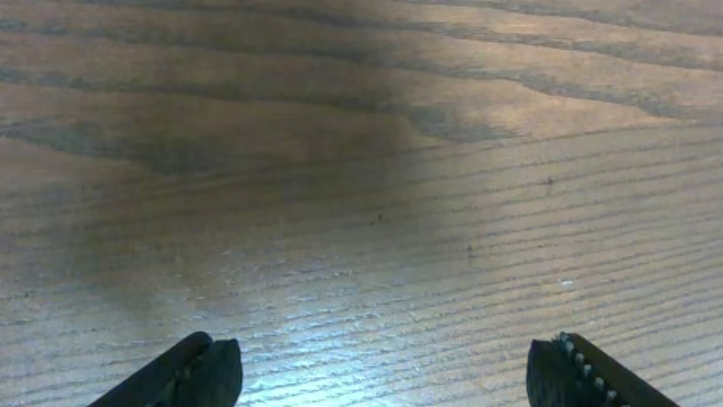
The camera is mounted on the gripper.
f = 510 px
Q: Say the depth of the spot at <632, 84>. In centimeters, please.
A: ~18.5 cm.
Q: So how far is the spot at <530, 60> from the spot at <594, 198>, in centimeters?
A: ~5.5 cm.
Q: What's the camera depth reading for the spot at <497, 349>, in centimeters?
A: ~17.0 cm.
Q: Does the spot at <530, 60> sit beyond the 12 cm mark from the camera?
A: Yes.
